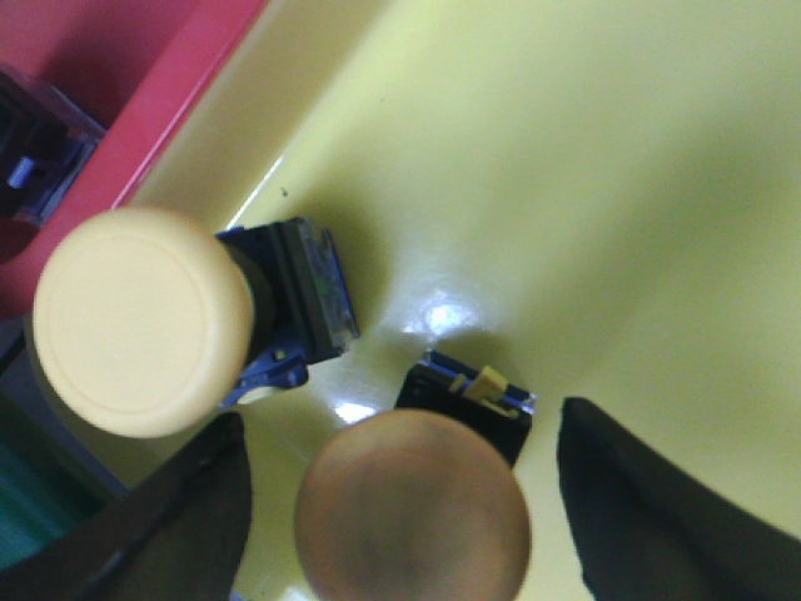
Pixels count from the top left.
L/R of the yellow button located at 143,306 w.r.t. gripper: left
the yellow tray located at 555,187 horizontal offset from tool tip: right: 39 mm
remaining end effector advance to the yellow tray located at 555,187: 66 mm
